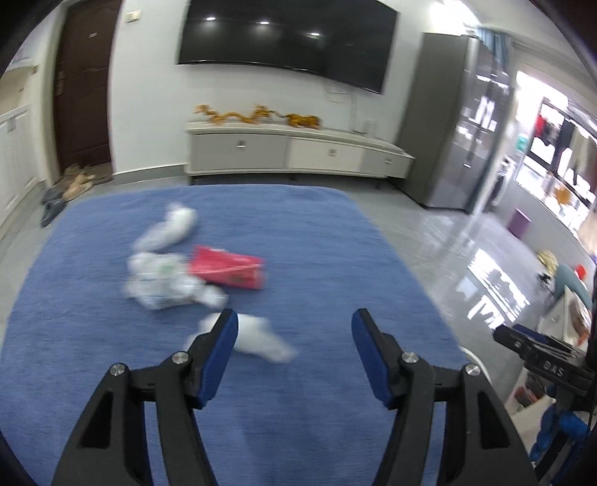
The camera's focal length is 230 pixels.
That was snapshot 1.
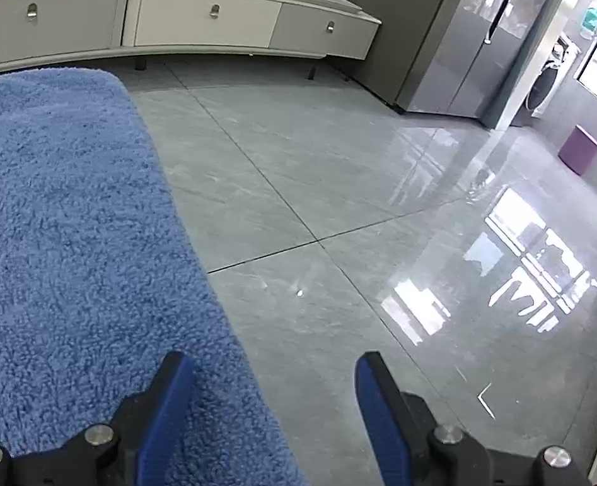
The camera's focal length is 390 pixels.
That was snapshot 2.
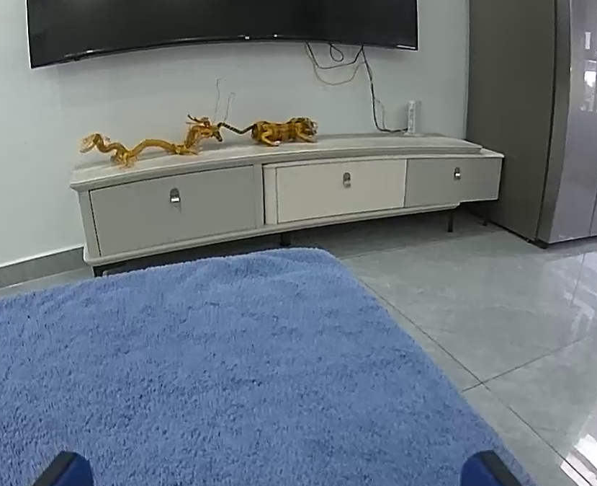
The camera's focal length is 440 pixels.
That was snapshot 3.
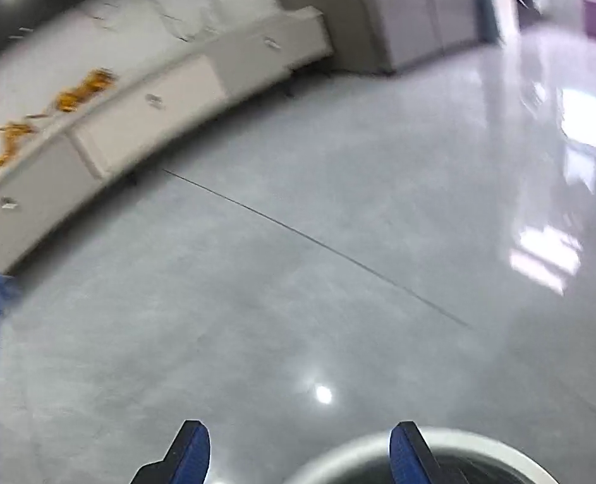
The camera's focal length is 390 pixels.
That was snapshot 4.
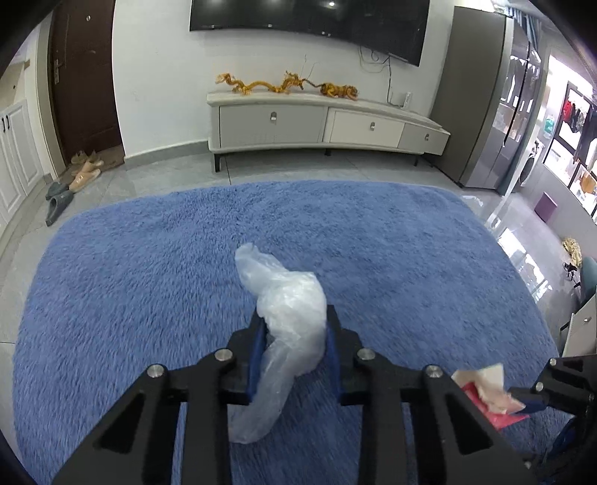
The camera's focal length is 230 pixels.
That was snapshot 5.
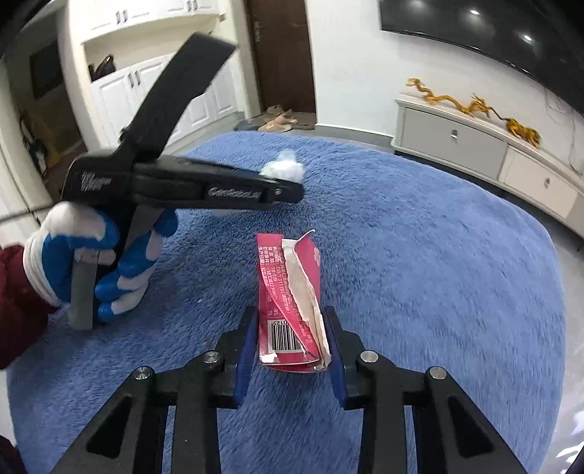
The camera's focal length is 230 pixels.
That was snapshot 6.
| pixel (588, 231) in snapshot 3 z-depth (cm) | 189.8 |
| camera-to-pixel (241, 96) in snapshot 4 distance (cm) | 155.4 |
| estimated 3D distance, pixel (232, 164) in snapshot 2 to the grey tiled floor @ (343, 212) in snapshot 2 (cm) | 32.5 |
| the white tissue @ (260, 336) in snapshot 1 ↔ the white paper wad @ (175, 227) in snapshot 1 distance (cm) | 17.4 |
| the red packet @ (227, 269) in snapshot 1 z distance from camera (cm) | 21.3 |
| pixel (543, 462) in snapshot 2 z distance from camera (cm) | 6.2 |
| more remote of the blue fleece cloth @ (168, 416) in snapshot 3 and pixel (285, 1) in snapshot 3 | pixel (285, 1) in snapshot 3 |
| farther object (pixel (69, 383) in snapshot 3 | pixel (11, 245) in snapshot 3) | pixel (11, 245) in snapshot 3 |
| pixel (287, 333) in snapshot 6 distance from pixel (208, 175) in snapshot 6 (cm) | 8.6 |
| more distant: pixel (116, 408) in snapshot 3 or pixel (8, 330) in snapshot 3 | pixel (8, 330) in snapshot 3 |
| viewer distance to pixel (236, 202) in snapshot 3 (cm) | 150.7 |
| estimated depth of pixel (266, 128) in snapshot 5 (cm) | 106.1 |
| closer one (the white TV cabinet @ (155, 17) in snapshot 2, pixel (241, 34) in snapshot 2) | white TV cabinet @ (155, 17) in snapshot 2 |
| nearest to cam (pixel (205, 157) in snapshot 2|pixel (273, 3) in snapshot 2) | pixel (205, 157) in snapshot 2 |
